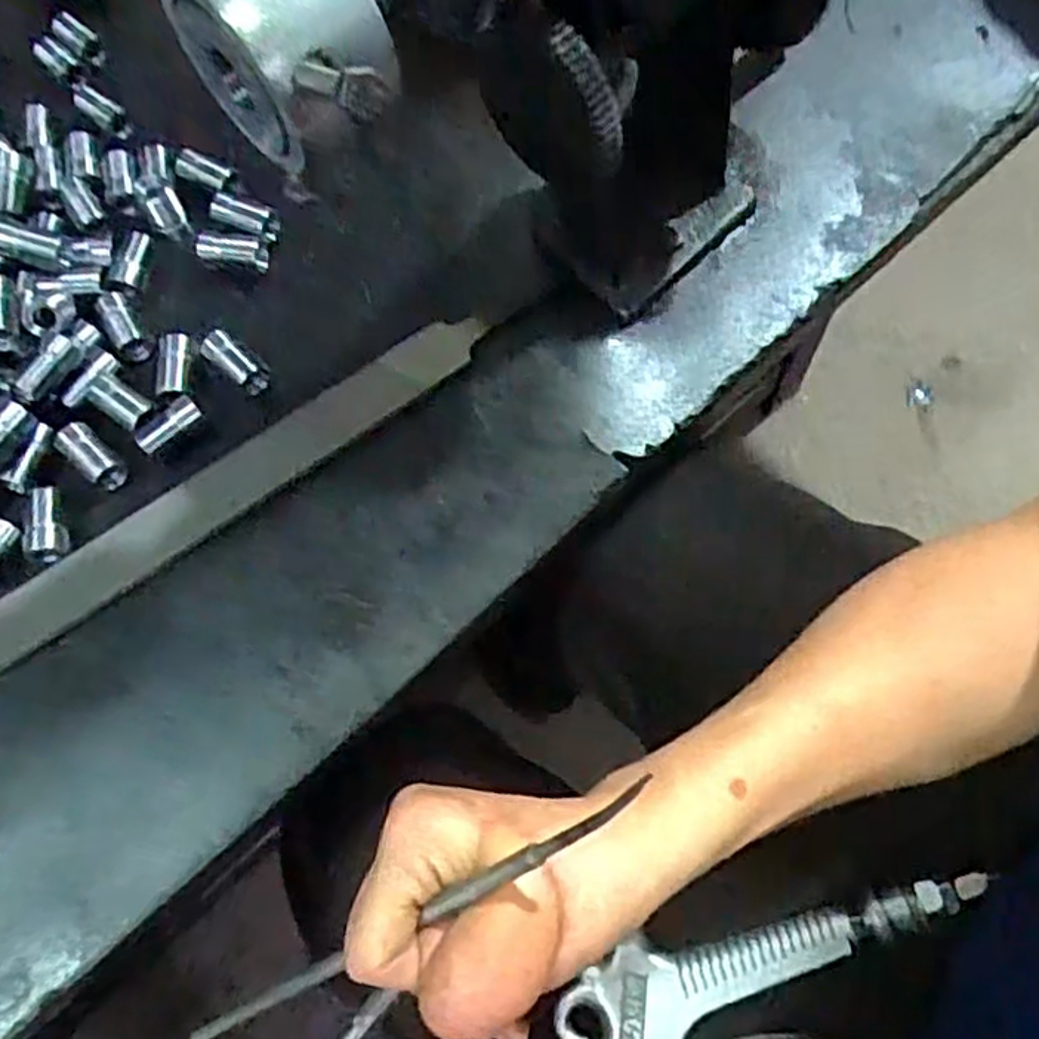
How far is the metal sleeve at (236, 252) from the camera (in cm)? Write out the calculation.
Endpoints: (194, 241), (269, 258)
Real size ≈ 3.2 cm
Apparent size = √((269 − 194)² + (258 − 241)²) = 77 px
Focal length ≈ 890 px
Distance from the camera = focal length × real size / apparent size = 890 × 3.2 / 77 = 37.0 cm
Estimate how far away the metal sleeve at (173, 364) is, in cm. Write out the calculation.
Endpoints: (178, 333), (169, 395)
Real size ≈ 2.4 cm
Apparent size = √((178 − 169)² + (395 − 333)²) = 63 px
Distance from the camera = focal length × real size / apparent size = 890 × 2.4 / 63 = 33.9 cm
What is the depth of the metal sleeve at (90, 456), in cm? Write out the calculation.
Endpoints: (62, 427), (120, 487)
Real size ≈ 3.1 cm
Apparent size = √((120 − 62)² + (487 − 427)²) = 83 px
Distance from the camera = focal length × real size / apparent size = 890 × 3.1 / 83 = 33.2 cm
